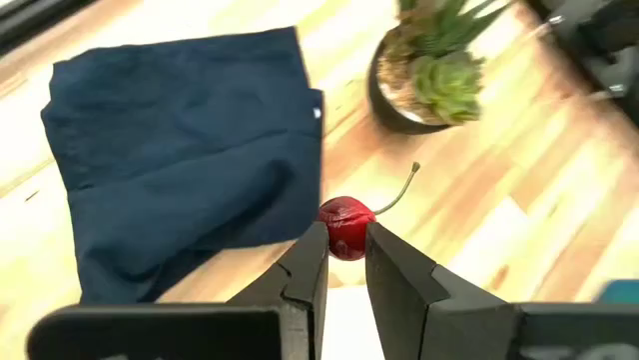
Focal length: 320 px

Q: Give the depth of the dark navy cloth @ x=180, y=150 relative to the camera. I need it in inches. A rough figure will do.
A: 11 inches
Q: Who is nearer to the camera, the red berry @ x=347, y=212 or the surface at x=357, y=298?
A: the red berry @ x=347, y=212
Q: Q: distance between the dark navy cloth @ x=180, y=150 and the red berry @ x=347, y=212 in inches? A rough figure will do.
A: 8 inches
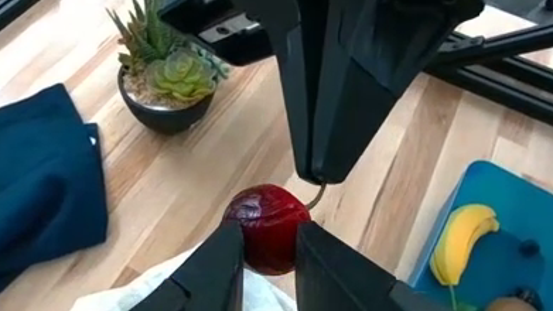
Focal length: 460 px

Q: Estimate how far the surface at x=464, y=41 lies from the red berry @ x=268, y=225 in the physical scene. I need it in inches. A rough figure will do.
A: 21 inches
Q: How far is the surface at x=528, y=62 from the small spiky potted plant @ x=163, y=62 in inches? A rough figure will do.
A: 18 inches
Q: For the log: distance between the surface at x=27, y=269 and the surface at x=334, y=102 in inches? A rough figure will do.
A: 15 inches
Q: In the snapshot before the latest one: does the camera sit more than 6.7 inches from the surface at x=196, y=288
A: yes
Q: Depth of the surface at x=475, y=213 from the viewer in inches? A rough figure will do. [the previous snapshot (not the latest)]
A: 13 inches
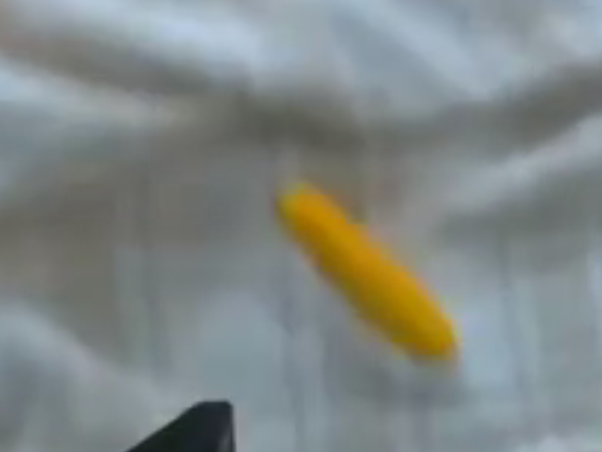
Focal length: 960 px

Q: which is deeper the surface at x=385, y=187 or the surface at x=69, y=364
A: the surface at x=385, y=187
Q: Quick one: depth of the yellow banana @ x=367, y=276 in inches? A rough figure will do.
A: 11 inches
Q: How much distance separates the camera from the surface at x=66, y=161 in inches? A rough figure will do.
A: 10 inches
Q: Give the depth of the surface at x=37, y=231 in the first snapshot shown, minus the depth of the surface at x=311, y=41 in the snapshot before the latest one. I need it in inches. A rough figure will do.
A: 4 inches
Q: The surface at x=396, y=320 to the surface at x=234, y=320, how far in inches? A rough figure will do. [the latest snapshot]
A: 2 inches
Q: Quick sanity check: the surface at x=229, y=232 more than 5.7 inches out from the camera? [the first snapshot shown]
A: yes
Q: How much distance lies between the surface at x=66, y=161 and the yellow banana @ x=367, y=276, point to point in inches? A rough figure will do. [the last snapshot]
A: 3 inches
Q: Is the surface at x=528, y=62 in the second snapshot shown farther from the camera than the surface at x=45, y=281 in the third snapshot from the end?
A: yes
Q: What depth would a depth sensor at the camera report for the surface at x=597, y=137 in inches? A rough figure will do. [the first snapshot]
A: 15 inches
